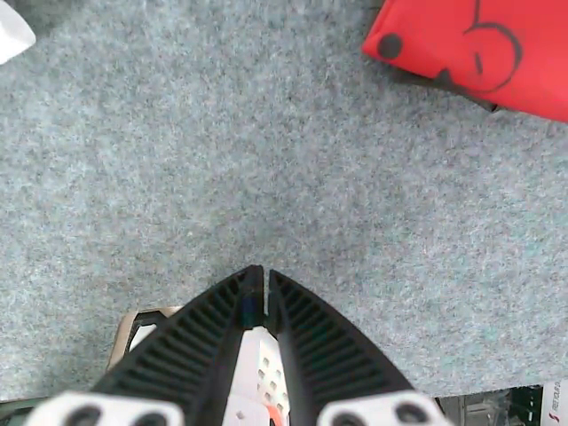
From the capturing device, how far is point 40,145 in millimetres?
199

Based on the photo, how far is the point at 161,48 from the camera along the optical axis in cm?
18.3

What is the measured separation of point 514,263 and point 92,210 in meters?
0.232

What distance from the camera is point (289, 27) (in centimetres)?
18.1

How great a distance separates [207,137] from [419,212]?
0.117 metres

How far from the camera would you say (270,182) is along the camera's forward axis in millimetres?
206

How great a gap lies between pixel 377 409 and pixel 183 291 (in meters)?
0.173

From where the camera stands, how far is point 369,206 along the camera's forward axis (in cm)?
21.2

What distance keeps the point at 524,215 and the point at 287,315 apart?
166 millimetres

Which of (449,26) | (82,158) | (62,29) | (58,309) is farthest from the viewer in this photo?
(58,309)

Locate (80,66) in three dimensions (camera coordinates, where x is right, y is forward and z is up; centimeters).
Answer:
(-9.8, 18.6, 6.8)

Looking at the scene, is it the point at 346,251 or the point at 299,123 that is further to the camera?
the point at 346,251

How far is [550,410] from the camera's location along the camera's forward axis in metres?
1.041

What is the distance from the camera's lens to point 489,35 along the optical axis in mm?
145

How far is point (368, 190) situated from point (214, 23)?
108 millimetres

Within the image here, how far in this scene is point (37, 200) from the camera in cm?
20.9

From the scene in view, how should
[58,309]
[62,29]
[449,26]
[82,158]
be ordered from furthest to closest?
[58,309]
[82,158]
[62,29]
[449,26]

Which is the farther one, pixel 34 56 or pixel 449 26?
pixel 34 56

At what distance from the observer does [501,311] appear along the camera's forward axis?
23.8 cm

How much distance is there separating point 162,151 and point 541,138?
0.622 feet

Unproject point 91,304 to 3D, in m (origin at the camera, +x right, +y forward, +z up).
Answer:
(-0.116, 0.232, -0.053)

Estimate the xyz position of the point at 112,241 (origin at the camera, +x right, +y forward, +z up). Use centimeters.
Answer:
(-9.8, 21.7, -1.5)

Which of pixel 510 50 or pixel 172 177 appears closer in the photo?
pixel 510 50
